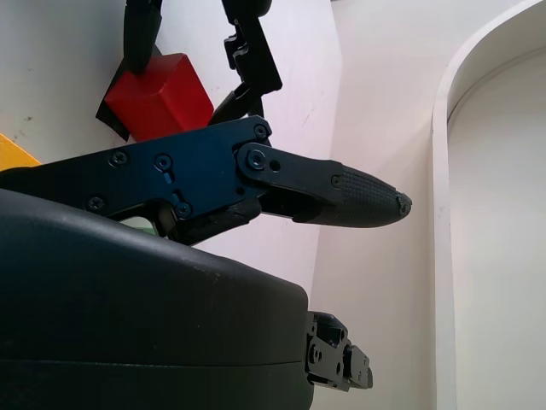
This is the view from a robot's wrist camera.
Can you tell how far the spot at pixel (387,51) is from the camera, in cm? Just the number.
78.4
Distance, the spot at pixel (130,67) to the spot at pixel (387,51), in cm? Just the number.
71.2
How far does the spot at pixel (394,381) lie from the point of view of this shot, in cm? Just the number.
54.7
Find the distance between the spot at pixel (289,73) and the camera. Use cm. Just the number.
54.1
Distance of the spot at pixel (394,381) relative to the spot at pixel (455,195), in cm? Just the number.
34.6
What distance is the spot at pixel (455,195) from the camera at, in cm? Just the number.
62.1
